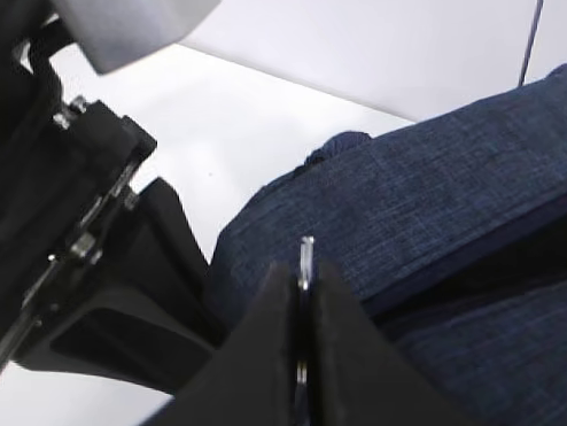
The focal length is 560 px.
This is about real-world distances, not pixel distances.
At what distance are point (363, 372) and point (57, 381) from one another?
1.143 feet

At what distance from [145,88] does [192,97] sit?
0.183ft

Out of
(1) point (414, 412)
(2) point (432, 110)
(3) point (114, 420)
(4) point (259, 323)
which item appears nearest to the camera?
(1) point (414, 412)

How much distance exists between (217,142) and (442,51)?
0.700 ft

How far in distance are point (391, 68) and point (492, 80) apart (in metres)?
0.090

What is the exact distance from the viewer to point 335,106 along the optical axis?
21.06 inches

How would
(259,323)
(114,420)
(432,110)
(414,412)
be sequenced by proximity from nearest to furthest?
1. (414,412)
2. (259,323)
3. (114,420)
4. (432,110)

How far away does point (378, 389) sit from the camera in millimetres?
75

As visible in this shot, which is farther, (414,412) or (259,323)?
(259,323)

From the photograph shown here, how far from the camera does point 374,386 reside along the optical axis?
76mm

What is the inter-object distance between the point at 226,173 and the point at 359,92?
0.155m

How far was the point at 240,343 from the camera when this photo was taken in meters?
0.088

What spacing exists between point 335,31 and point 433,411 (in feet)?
1.542

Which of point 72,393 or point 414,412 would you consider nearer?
point 414,412

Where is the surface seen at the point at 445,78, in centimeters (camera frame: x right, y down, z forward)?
(13.6, -11.3, 46.4)

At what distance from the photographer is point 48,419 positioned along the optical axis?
363 millimetres

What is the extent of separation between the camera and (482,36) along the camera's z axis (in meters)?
0.416

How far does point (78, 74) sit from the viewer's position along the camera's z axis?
2.033 ft

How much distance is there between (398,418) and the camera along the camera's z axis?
0.068m

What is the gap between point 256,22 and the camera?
0.552m

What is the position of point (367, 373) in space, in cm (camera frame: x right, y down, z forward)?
(1.2, 2.2, 7.9)

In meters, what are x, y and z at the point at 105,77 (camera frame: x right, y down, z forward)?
(-0.192, -0.146, 0.610)

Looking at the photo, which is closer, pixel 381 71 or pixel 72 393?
pixel 72 393
